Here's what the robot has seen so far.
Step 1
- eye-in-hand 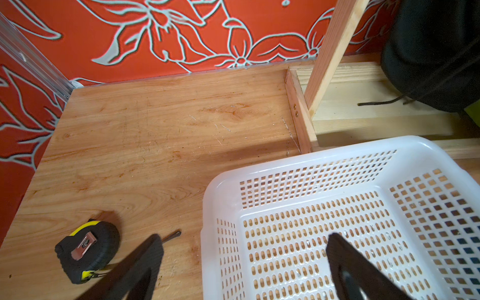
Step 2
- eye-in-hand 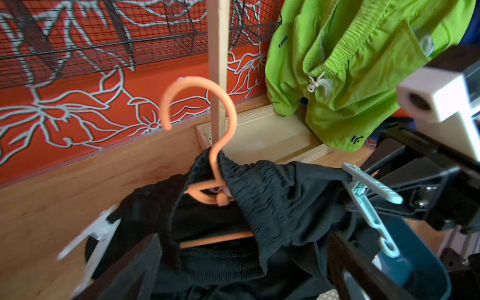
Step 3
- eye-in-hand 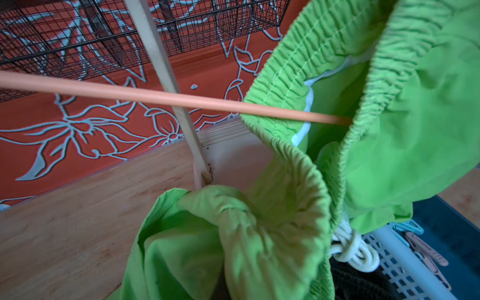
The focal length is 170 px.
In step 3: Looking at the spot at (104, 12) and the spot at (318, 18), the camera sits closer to the spot at (318, 18).
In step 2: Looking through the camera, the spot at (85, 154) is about 50.9cm away.
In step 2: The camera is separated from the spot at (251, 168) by 15.7cm.
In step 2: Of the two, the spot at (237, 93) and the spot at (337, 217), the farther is the spot at (237, 93).
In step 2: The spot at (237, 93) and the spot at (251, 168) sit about 60.3cm from each other.
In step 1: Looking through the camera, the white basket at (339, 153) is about 23.9cm away.
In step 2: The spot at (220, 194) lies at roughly 15.9cm from the camera.
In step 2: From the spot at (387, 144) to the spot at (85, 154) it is 69.9cm.
